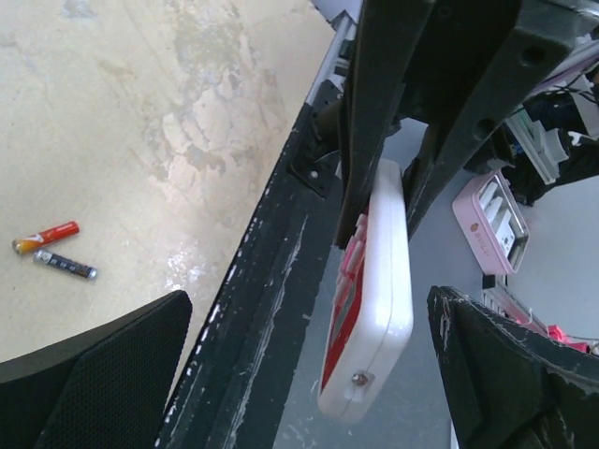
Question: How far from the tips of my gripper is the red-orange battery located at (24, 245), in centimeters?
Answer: About 25.5 cm straight-line.

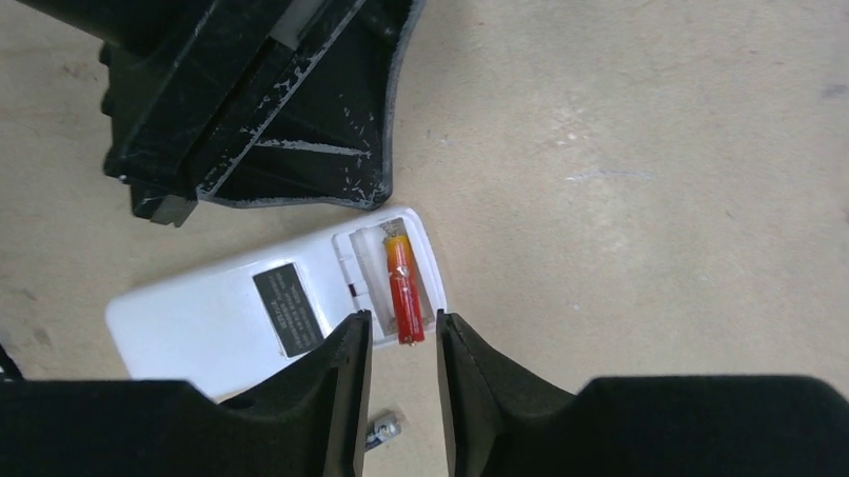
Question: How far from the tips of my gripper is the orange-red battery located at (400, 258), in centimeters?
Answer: About 3.4 cm straight-line.

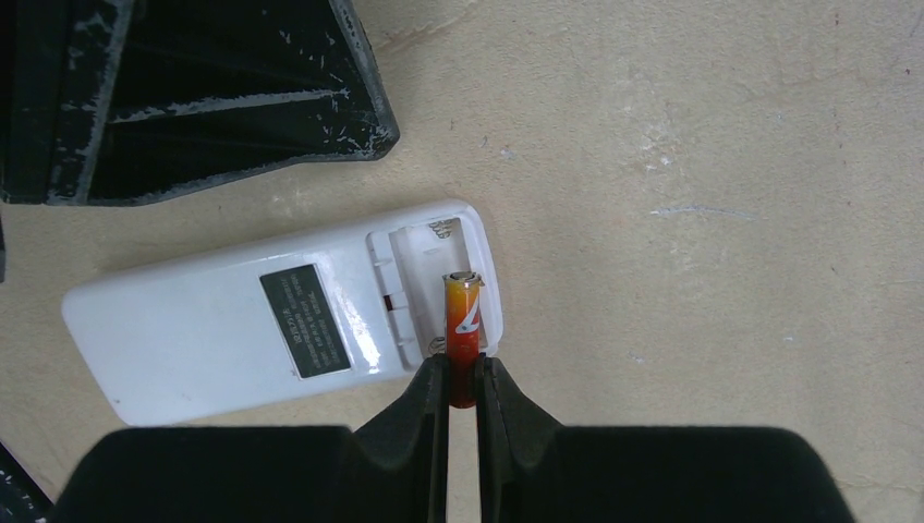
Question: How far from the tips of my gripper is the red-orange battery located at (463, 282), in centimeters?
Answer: About 2.6 cm straight-line.

